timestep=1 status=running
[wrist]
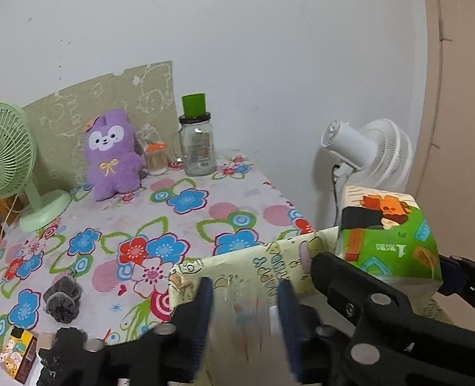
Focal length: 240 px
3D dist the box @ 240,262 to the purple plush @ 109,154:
43.9 cm
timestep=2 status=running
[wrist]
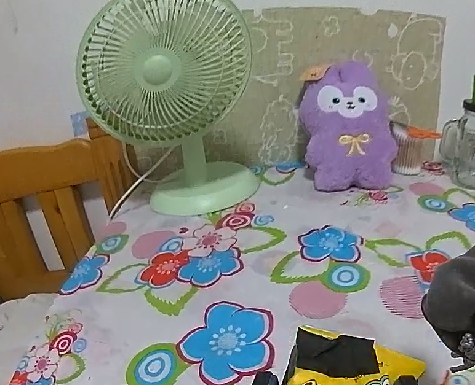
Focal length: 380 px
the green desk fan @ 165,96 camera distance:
43.8 cm
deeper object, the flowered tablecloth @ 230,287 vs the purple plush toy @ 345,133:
the purple plush toy
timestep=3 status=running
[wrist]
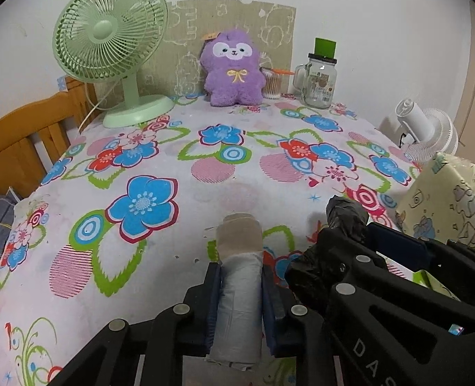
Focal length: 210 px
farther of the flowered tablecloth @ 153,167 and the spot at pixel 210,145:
the spot at pixel 210,145
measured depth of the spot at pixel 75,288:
13.2 cm
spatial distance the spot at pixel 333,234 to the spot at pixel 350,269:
3.5 cm
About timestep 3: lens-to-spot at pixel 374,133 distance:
40.6 cm
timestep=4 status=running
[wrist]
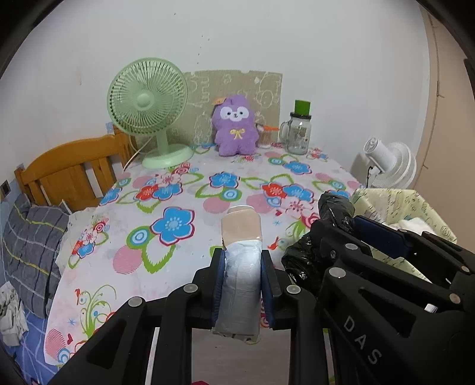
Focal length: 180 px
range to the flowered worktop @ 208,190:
40.3 cm
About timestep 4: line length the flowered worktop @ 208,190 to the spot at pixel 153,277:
23.1 cm
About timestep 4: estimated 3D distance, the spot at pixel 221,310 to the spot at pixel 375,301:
7.4 cm
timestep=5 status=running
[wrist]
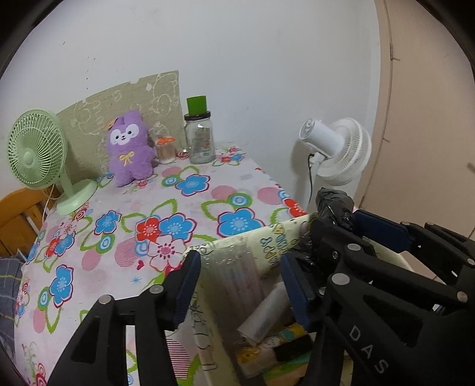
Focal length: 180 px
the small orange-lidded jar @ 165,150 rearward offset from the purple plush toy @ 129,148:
8.3 cm
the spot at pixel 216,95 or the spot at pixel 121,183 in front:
the spot at pixel 121,183
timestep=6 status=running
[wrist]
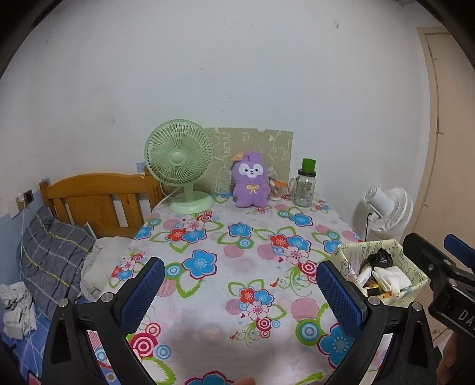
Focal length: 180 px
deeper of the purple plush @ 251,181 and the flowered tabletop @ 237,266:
the purple plush
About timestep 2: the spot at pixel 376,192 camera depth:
53.9 cm
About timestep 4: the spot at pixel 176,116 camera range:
41.8 cm
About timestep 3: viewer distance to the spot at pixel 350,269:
7.5 cm
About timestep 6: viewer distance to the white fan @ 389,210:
67.6 cm
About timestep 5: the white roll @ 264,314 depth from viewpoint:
13.5 cm
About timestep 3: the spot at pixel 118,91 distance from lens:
48.2 cm
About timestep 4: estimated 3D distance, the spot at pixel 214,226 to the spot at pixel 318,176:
32.0 cm
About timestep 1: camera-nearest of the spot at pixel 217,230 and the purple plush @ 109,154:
the spot at pixel 217,230
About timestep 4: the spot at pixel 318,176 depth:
46.3 cm
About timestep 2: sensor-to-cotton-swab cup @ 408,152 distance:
57.8 cm
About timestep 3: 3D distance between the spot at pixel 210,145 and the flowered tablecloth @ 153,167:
9.0 cm
